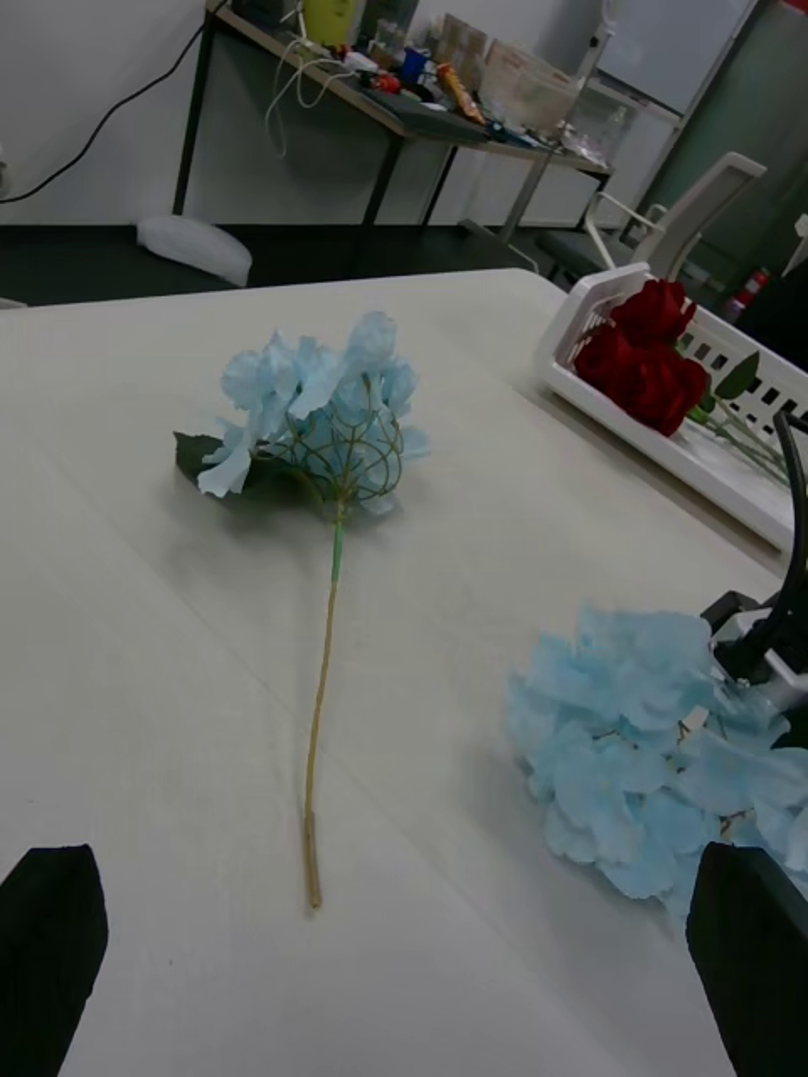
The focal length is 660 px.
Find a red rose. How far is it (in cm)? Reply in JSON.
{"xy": [657, 312], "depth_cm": 72.9}
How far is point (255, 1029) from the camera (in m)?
0.227
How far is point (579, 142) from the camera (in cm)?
294.2
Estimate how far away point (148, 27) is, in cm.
180.3
